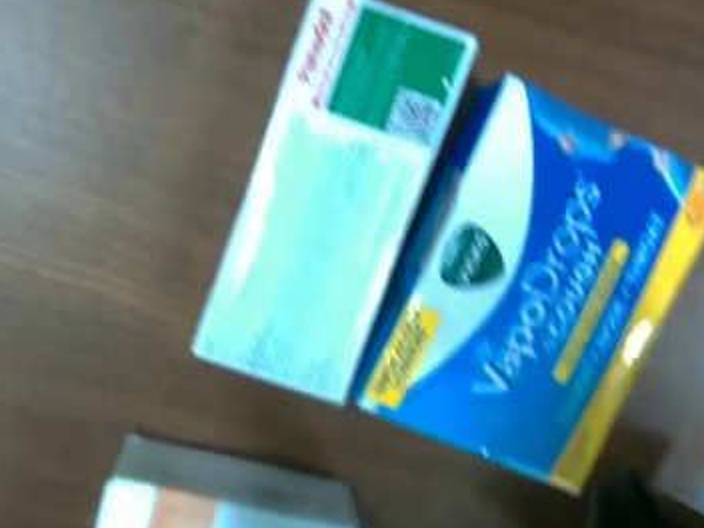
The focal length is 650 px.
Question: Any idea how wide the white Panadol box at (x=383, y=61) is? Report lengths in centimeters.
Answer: 5.0 centimeters.

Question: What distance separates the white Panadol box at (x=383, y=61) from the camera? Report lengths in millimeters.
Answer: 194 millimeters.

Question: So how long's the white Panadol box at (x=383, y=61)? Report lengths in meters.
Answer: 0.119 meters.

